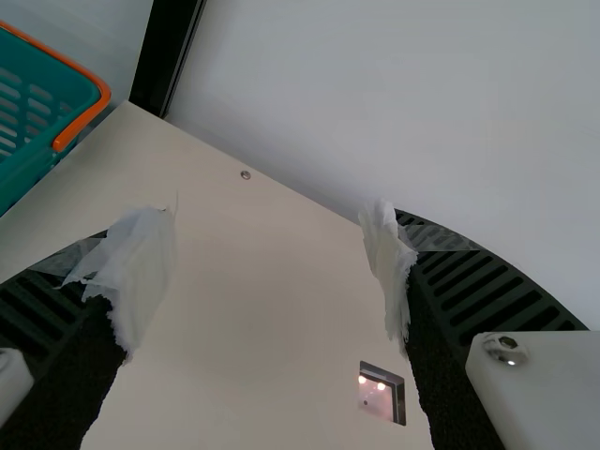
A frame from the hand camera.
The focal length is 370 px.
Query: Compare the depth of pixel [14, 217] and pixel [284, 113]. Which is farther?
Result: Pixel [284, 113] is further away.
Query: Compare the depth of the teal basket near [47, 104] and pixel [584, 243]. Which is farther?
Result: Pixel [584, 243] is further away.
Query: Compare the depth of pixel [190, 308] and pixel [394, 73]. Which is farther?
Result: Pixel [394, 73] is further away.
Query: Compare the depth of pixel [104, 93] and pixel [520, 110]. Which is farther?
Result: Pixel [520, 110] is further away.
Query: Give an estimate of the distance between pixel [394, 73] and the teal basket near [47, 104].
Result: The distance is about 393 mm.
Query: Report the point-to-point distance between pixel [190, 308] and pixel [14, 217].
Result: About 169 mm, straight-line.
